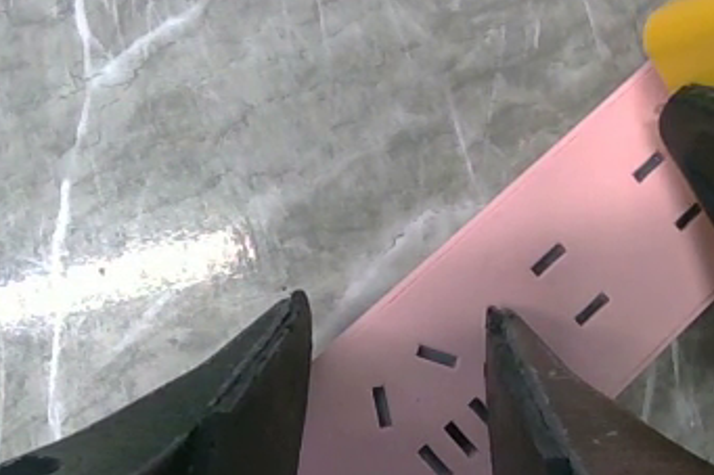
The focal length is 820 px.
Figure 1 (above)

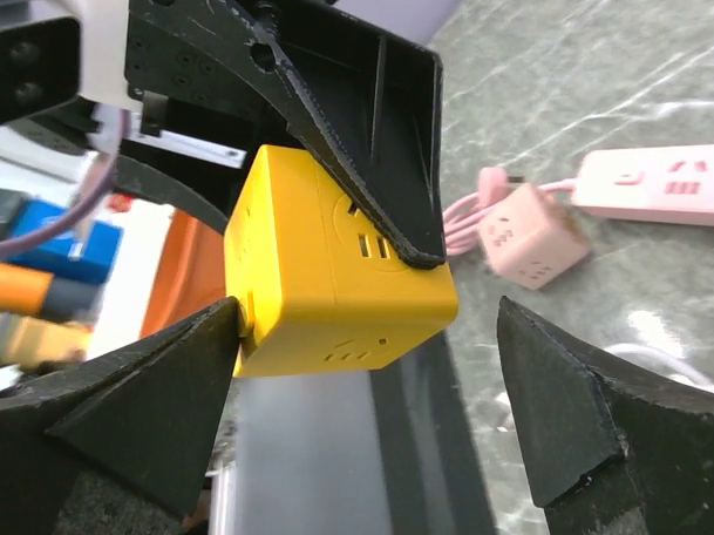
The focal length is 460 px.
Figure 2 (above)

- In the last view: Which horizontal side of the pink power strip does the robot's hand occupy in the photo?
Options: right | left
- left
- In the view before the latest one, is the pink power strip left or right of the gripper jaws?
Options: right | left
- right
